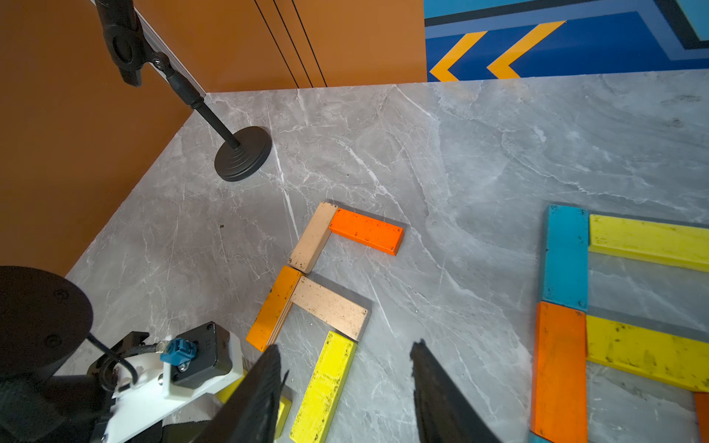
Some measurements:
the blue block @ column 565, row 280 to the long yellow block @ column 631, row 356 dist	5.6 cm
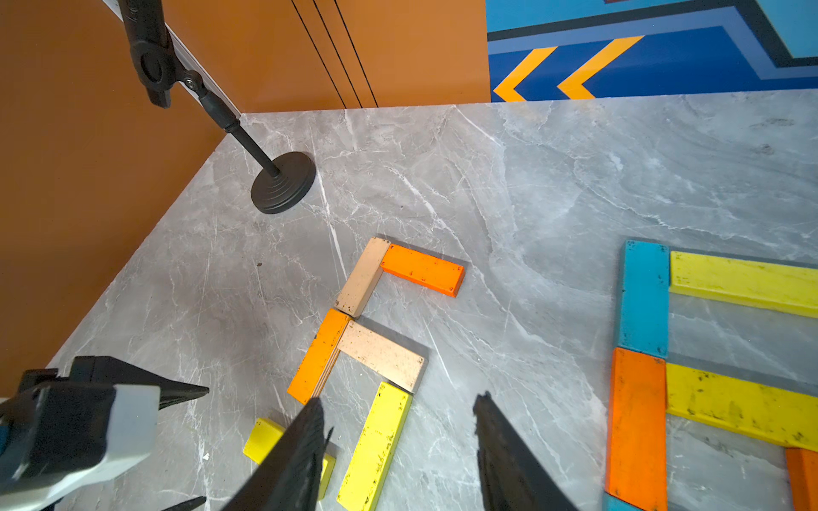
the long yellow block @ column 364, row 477 to the blue block @ column 646, row 258 dist	28.5 cm
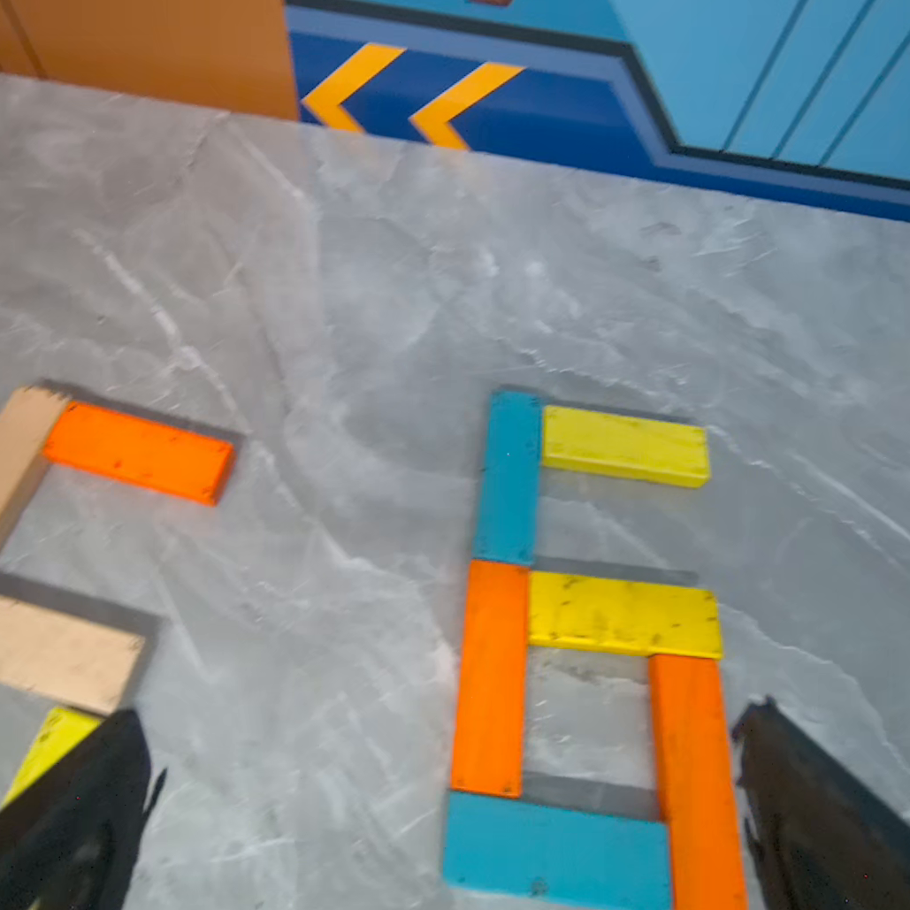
the pale wood block @ column 48, row 653 to the yellow block @ column 585, row 612 dist	23.7 cm
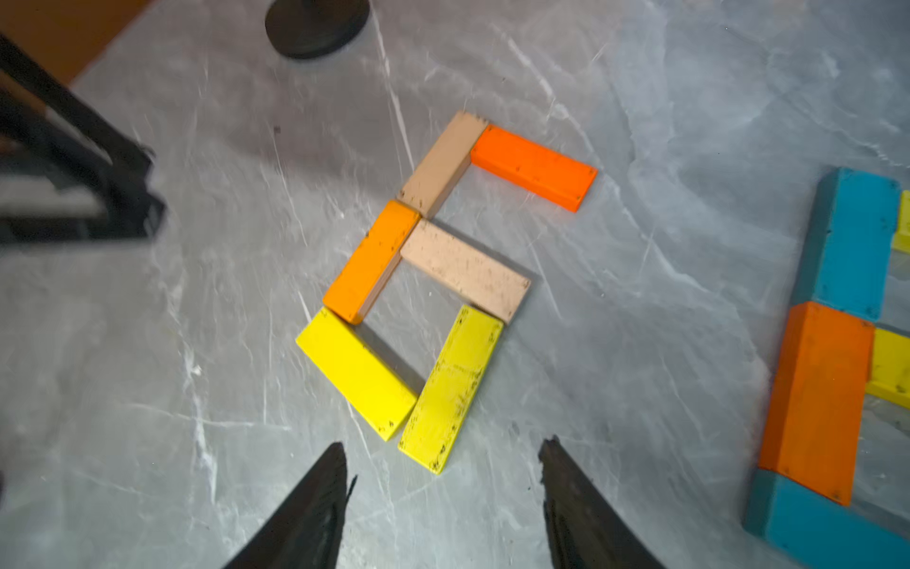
the orange block @ column 519, row 160 to the side yellow block @ column 365, row 380 dist	17.9 cm
